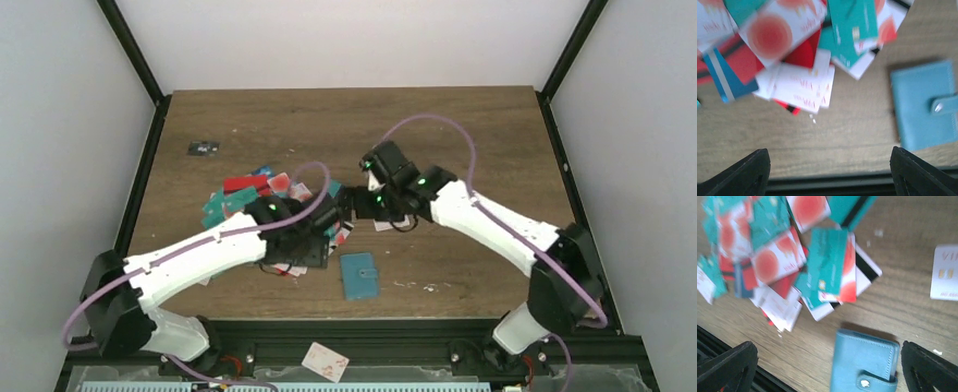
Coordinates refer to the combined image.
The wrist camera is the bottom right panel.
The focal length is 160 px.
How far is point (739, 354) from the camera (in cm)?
7.8
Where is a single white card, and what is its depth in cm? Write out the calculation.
Position in the image: (944, 274)
Edges: (944, 244), (944, 299)
Span in pixels = 299 - 244 = 55 px
Physical span ≈ 5.5 cm
Depth = focal length × physical span / span in pixels = 160 × 5.5 / 55 = 16.0 cm
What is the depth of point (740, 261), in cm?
28.3
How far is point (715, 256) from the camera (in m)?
0.322
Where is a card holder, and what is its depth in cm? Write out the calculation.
Position in the image: (864, 363)
Edges: (833, 359), (896, 365)
Span in pixels = √((896 - 833)² + (365 - 359)²) = 63 px
Physical span ≈ 7.7 cm
Depth = focal length × physical span / span in pixels = 160 × 7.7 / 63 = 19.6 cm
